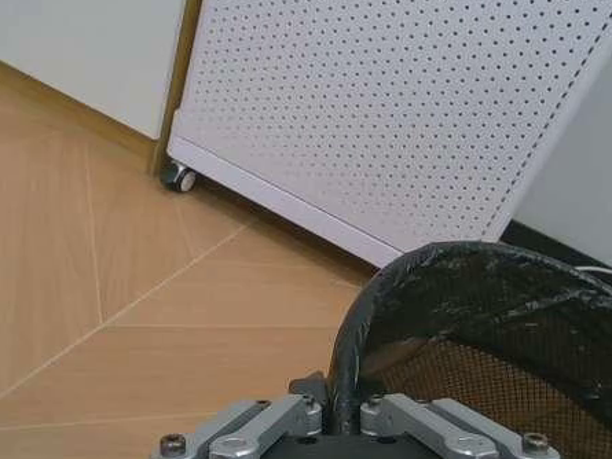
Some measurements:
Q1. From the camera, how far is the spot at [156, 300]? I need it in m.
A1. The camera is 0.709 metres from the spot at [156, 300].

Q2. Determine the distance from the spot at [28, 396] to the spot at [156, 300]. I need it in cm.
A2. Straight line: 21.1 centimetres.

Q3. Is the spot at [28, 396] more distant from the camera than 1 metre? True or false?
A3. false

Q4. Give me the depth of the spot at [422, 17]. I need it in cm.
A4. Its depth is about 70.6 centimetres.

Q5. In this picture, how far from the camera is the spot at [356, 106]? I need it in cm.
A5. I'd estimate 78.1 centimetres.

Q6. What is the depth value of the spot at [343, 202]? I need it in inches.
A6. It's about 33.1 inches away.

